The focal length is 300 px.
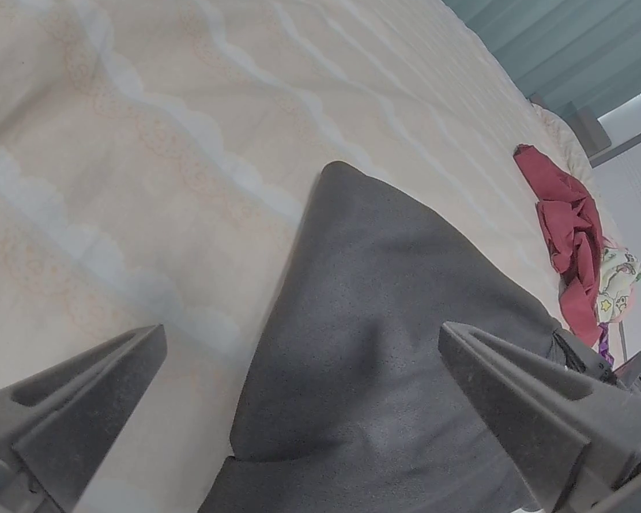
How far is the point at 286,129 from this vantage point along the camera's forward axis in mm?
170

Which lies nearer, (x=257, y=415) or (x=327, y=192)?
(x=257, y=415)

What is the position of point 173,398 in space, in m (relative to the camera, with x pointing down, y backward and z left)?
(0.055, -0.103, 0.053)

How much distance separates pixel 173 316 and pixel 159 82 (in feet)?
0.380

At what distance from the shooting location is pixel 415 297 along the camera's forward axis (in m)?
0.152

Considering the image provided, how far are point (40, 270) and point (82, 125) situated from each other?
0.209 ft

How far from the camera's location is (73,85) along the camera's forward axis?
0.093m

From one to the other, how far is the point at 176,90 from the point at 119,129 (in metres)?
0.040

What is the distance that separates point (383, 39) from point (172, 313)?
37.9cm

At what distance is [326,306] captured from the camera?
13.2cm

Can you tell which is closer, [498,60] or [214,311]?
[214,311]

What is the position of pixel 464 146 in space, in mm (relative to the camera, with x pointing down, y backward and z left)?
(-133, -343, -187)

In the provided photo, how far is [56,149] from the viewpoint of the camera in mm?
89

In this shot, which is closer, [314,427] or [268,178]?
[314,427]

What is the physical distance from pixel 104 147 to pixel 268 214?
3.32 inches

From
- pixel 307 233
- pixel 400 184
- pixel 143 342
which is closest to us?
pixel 143 342

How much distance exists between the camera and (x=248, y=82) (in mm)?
160

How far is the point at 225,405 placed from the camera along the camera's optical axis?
0.372 ft

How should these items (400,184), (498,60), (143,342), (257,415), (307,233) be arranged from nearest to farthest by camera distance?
1. (143,342)
2. (257,415)
3. (307,233)
4. (400,184)
5. (498,60)

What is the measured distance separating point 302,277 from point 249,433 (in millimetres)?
68

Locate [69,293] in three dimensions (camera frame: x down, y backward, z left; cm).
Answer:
(1.8, -8.8, 8.9)

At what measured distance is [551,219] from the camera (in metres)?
0.454

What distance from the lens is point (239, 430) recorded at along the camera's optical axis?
0.362ft
